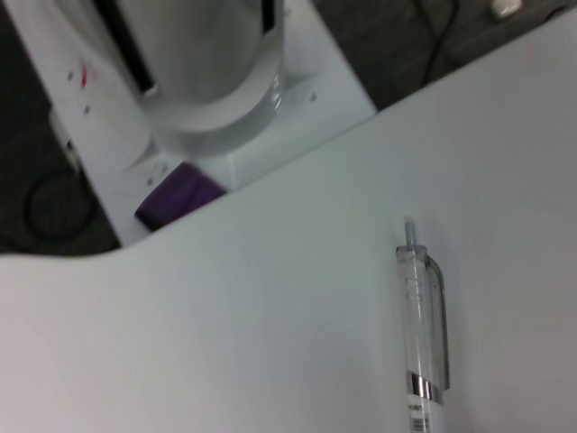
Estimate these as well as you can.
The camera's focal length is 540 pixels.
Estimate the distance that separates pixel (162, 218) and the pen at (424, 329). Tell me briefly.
About 22 inches apart.

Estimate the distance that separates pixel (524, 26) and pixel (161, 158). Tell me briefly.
About 31 inches apart.

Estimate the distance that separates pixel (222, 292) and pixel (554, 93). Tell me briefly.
About 6 inches apart.

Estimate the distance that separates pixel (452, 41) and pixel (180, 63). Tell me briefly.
About 29 inches apart.

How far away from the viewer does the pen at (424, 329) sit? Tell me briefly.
Looks like 8 inches.

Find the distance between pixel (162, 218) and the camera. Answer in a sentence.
Pixel (162, 218) sits about 28 inches away.

